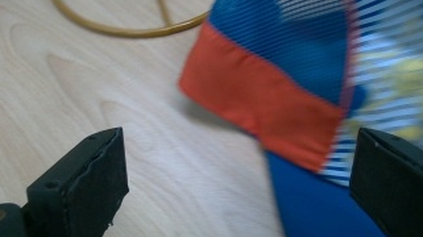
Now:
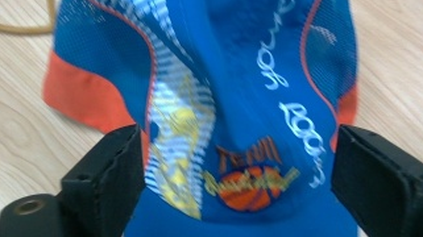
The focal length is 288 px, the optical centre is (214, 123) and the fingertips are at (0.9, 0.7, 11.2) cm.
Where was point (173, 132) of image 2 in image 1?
[392, 94]
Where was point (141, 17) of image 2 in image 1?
out of view
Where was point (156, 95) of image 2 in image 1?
[363, 51]
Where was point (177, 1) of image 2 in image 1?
out of view
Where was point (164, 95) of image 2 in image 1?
[377, 49]
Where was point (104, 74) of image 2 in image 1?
[265, 52]
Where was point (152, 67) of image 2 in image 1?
[349, 24]
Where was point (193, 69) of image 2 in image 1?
out of view
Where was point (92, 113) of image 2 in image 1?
[236, 105]
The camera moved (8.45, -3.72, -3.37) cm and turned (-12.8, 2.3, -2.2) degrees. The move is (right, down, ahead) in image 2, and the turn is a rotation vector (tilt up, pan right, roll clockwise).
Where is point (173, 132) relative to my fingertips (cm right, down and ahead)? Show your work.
Same point in image 1: (392, 94)
Lens distortion: small
With the camera's turn undone = (392, 94) rotated by (12.8, -2.3, 2.2) degrees = (386, 35)
Shift in x = 386 - 173 = 213 px
Pixels from centre = 386 - 214 = 172 px
Depth = (focal length * move right - pixels from centre * move ahead) / shift = (288 * 8.45 - 172 * (-3.37)) / 213 = (2433.6 - (-579.64)) / 213 = 3013.24 / 213 = 14.1 cm
Right of the camera = (x - centre x) * depth / focal length = (173 - 214) * 14.1 / 288 = -2.0 cm
Down from the camera = (y - centre y) * depth / focal length = (132 - 123) * 14.1 / 288 = 0.4 cm
From the fingertips = (right, down, depth) - fingertips = (-2.0, 0.4, 14.1) - (0.9, 0.7, 11.2) = (-2.9, -0.3, 2.9) cm
If I closed now, would that point be between the fingertips? no
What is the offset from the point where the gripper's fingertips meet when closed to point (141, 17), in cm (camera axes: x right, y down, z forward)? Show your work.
Same point in image 1: out of view, so can't triangulate
Depth by eye ~ 12.5 cm
Right of the camera = (x - centre x) * depth / focal length = (141 - 214) * 12.5 / 288 = -3.2 cm
Down from the camera = (y - centre y) * depth / focal length = (17 - 123) * 12.5 / 288 = -4.6 cm
From the fingertips = (right, down, depth) - fingertips = (-3.2, -4.6, 12.5) - (0.9, 0.7, 11.2) = (-4.1, -5.3, 1.3) cm
If I closed now, would that point be between the fingertips? no
